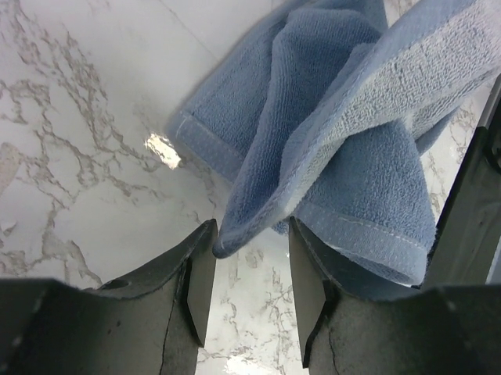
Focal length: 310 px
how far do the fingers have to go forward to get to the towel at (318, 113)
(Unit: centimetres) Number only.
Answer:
2.6
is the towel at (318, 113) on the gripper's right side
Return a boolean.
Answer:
true
